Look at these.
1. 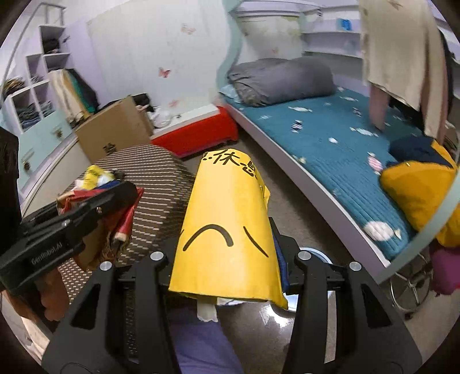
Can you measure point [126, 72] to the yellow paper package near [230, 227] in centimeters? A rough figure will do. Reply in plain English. 192 cm or so.
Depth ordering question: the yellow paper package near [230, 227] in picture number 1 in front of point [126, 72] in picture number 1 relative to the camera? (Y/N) Y
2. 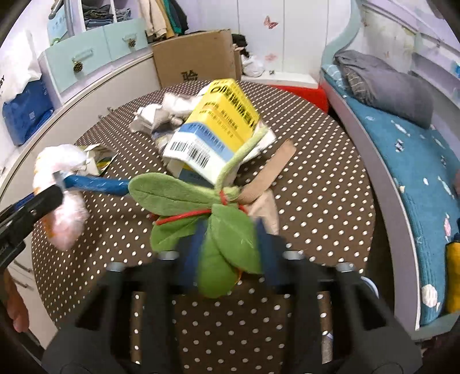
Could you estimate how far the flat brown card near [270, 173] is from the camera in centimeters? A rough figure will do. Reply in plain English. Estimated at 16 cm.
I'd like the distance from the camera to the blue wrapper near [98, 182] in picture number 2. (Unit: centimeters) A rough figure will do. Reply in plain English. The camera is 11 cm from the blue wrapper near [98, 182] in picture number 2.
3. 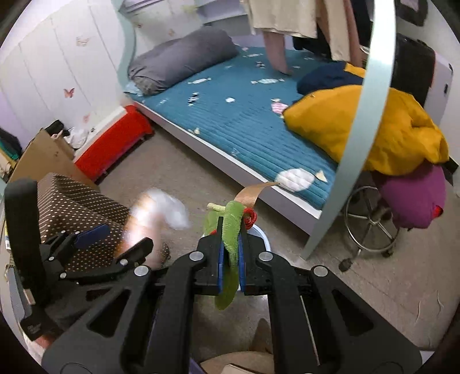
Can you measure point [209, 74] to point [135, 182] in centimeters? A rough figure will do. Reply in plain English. Best guess: 99 cm.
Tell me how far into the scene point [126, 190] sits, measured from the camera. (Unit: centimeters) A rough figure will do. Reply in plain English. Its depth is about 122 cm.
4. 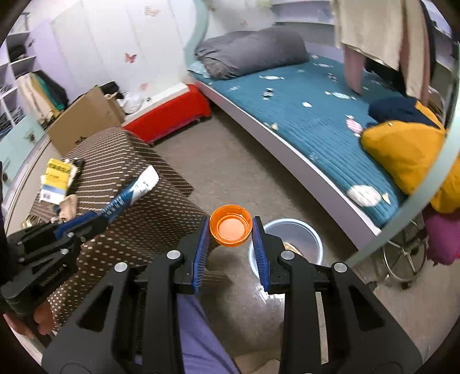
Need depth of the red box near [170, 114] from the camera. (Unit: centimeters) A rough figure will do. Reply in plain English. 144 cm, roughly.
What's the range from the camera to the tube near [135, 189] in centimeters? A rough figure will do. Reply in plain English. Depth: 16 cm.
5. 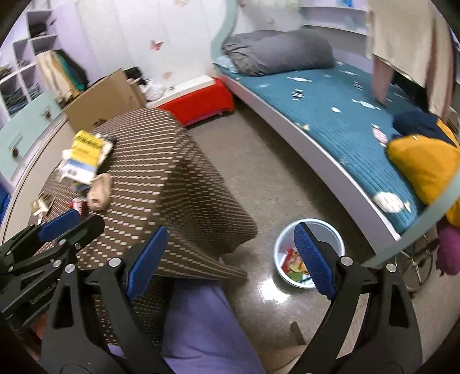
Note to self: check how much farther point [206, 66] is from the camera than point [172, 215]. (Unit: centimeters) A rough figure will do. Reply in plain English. My estimate is 132 cm.
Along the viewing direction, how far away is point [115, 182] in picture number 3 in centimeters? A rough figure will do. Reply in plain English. It's about 132 cm away.
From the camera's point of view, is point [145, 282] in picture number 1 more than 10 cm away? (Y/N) N
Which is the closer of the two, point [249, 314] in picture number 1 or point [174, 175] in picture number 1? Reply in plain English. Point [174, 175] in picture number 1 is nearer.
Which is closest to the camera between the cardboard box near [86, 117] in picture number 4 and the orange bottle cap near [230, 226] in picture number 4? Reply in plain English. That would be the orange bottle cap.
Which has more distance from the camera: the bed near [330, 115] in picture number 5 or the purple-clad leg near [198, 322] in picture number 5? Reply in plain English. Farther: the bed
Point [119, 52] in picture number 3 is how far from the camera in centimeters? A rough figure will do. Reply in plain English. Somewhere near 114 cm.
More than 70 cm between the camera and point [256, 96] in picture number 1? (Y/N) Y
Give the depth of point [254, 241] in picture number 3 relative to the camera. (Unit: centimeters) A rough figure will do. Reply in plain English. 10 cm from the camera.
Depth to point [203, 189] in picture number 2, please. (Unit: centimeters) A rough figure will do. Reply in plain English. About 12 cm.
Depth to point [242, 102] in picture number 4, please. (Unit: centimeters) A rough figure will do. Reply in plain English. 89 cm, roughly.
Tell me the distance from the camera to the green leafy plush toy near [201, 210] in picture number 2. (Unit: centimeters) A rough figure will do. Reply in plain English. Looks like 11 cm.
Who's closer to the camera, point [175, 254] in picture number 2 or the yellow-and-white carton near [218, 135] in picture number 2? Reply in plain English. Looks like point [175, 254] in picture number 2.
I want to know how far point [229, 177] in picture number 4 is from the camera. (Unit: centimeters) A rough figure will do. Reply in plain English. About 113 cm.
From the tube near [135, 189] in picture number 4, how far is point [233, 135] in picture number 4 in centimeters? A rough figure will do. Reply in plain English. Close to 129 cm.
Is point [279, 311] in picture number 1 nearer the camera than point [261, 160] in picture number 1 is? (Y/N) Y
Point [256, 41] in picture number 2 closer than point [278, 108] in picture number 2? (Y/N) N
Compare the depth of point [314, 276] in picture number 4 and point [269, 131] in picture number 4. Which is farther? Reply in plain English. I think point [269, 131] in picture number 4.
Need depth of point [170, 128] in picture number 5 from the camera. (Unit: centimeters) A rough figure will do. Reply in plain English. Looks like 29 cm.
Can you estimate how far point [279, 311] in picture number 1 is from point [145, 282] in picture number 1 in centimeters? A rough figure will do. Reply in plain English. approx 83 cm
